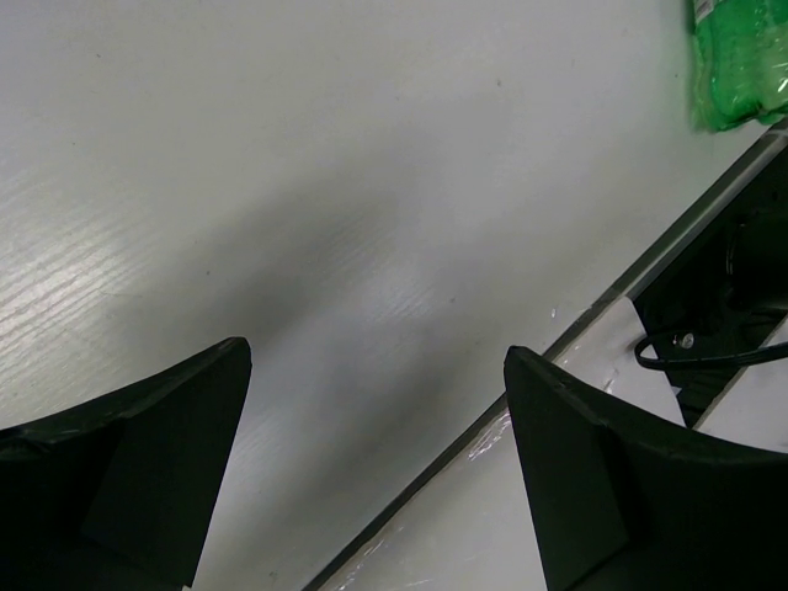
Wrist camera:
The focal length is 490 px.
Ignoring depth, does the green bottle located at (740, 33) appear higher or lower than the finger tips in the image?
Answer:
higher
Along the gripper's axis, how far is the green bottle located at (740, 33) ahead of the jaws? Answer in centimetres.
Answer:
approx. 21.6 cm
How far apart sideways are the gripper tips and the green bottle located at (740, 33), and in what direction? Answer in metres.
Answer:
right 0.206 m
